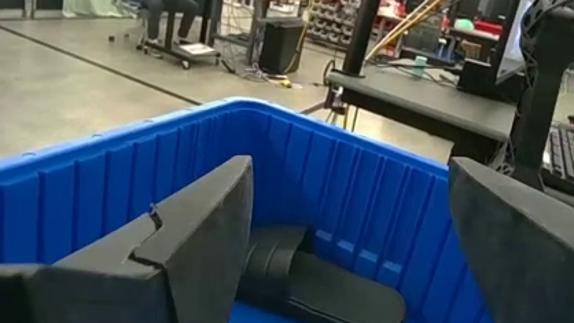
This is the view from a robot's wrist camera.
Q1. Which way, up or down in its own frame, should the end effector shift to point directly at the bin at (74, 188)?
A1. down

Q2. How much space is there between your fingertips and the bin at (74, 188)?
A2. roughly 342 mm

